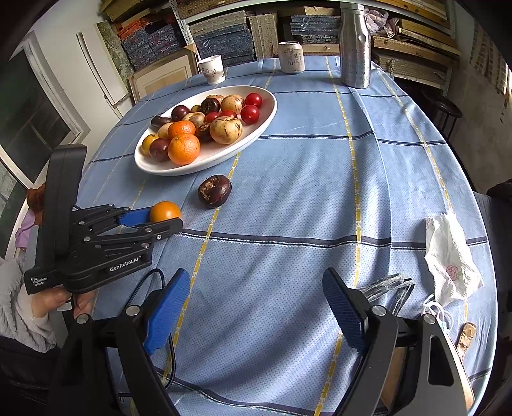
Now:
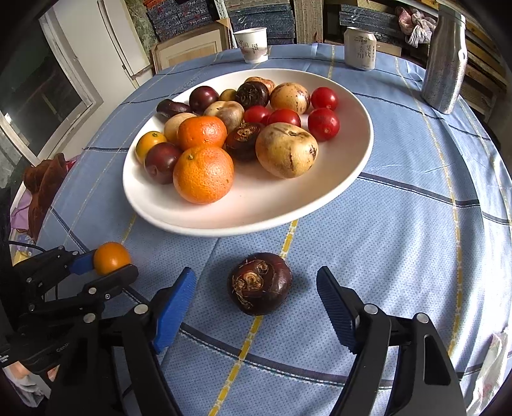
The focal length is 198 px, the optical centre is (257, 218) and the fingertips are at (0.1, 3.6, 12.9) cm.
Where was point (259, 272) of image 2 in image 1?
[212, 181]
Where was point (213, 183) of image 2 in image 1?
[189, 149]
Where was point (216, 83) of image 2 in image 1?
[188, 102]
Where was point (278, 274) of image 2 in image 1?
[221, 180]
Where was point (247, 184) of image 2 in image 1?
[208, 151]
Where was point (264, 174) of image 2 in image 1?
[216, 145]
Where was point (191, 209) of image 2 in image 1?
[179, 167]
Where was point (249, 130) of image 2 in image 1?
[207, 125]
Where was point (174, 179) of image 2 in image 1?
[168, 153]
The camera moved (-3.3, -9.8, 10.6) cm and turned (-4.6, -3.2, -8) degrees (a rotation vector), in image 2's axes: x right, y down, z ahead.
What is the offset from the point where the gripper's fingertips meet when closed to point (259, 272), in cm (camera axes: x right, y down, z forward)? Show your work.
In image 1: (212, 181)
Lens distortion: small
Without the rotation = (212, 181) rotated by (4.6, 3.2, 8) degrees = (229, 160)
Parallax in y = 160 - 272 = -112 px
Pixels from centre = 160 - 218 = -58 px
Depth = (focal length * move down - pixels from centre * move ahead) / parallax = (198 * (-9.8) - (-58) * 10.6) / (-112) = (-1940.4 - (-614.8)) / (-112) = -1325.6 / (-112) = 11.8 cm
Right of the camera = (x - centre x) * depth / focal length = (259 - 257) * 11.8 / 198 = 0.1 cm
Down from the camera = (y - centre y) * depth / focal length = (272 - 218) * 11.8 / 198 = 3.2 cm
From the fingertips = (right, down, depth) - fingertips = (0.1, 3.2, 11.8) - (0.1, 3.6, 12.9) = (0.0, -0.4, -1.1) cm
Between the fingers? yes
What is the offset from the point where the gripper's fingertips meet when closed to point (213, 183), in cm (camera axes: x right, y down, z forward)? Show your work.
In image 1: (189, 149)
Lens distortion: too large to triangulate
Depth ~ 13.2 cm
Right of the camera = (x - centre x) * depth / focal length = (213 - 257) * 13.2 / 198 = -2.9 cm
Down from the camera = (y - centre y) * depth / focal length = (183 - 218) * 13.2 / 198 = -2.3 cm
From the fingertips = (right, down, depth) - fingertips = (-2.9, -2.3, 13.2) - (0.1, 3.6, 12.9) = (-3.0, -5.9, 0.3) cm
Between the fingers? no
